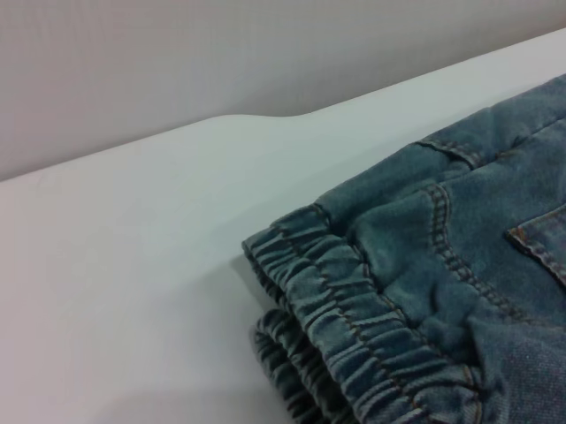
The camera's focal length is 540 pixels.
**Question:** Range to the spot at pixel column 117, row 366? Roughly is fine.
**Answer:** 24 centimeters.

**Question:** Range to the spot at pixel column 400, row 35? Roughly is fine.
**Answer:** 38 centimeters.

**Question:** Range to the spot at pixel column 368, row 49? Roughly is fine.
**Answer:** 38 centimeters.

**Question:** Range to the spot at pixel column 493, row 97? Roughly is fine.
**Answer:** 38 centimeters.

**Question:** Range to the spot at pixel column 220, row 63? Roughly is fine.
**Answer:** 33 centimeters.

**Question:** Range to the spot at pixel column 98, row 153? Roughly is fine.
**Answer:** 33 centimeters.

